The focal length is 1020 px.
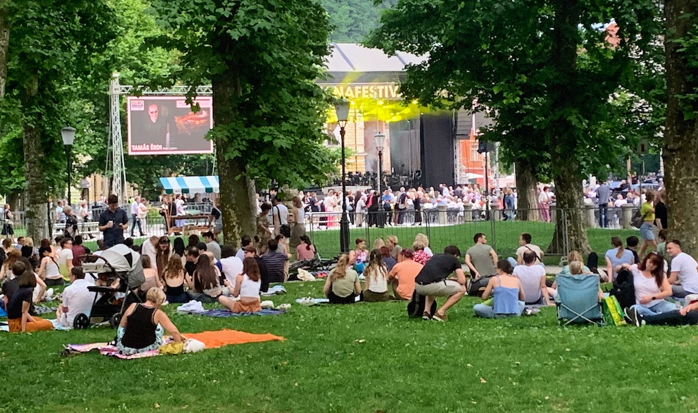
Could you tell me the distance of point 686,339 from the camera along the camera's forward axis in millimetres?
12289

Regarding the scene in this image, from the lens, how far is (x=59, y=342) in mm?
13711

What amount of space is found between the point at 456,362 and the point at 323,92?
16293 mm

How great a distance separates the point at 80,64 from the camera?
98.0 ft

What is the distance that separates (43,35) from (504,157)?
579 inches

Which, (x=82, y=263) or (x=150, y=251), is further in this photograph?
(x=150, y=251)

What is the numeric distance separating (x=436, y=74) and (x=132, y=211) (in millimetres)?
20501

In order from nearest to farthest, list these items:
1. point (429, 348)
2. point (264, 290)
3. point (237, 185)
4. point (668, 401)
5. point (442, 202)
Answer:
point (668, 401) → point (429, 348) → point (264, 290) → point (237, 185) → point (442, 202)

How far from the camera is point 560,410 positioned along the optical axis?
8844 mm

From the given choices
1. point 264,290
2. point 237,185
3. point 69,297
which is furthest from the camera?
point 237,185

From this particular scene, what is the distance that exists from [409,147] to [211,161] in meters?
15.0

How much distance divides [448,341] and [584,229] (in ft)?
44.3

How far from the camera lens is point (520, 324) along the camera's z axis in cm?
1436

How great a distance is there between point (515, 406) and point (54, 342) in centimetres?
714

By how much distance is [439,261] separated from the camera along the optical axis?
15086mm

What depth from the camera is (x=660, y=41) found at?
2605 cm

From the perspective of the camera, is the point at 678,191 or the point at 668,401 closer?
the point at 668,401

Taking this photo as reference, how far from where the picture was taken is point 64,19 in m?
27.4

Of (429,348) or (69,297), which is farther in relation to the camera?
(69,297)

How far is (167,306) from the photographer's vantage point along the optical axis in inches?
706

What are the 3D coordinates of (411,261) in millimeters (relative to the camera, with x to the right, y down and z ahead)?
(1085, 961, 17766)

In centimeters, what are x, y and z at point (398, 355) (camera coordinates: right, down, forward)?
(57, 171, 1168)

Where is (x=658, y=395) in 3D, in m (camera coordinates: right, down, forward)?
(2.78, 1.70, 9.14)
